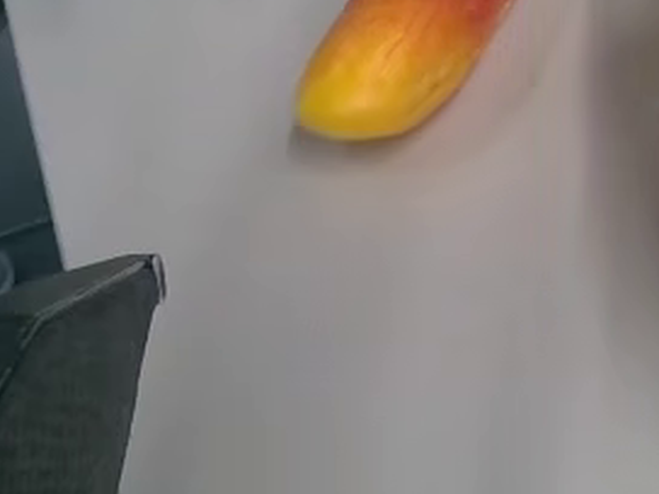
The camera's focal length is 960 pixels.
distance between the spot at 170,231 and the spot at 296,490 (mm) = 90
the spot at 127,98 distance from lens (mm) = 324
extra camera distance the spot at 287,64 compared to the spot at 211,374 (mm) = 55
the spot at 439,158 compared to the spot at 296,490, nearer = spot at 296,490
the spot at 258,214 depth estimate (mm) = 292
point-to-point distance the spot at 211,374–the spot at 258,214 (mm) = 52
